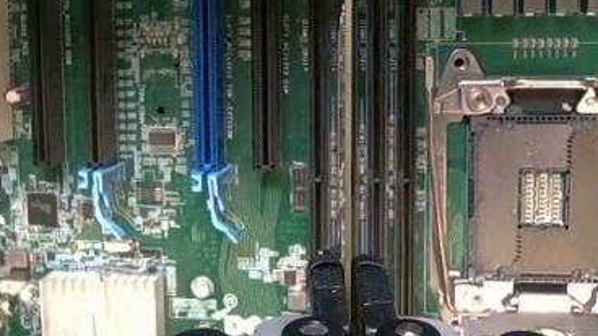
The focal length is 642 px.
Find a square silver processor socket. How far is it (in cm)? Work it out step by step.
Pixel: (549, 181)
Endpoints: (543, 312), (545, 76)
Size in the image = sqrt((545 - 543)^2 + (312 - 76)^2) = 236 px
Physical size ≈ 8.2 cm
Depth = focal length * physical size / size in the image = 642 * 8.2 / 236 = 22.3 cm
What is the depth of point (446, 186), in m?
0.22
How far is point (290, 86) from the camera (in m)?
0.23
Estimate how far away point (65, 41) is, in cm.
23.6
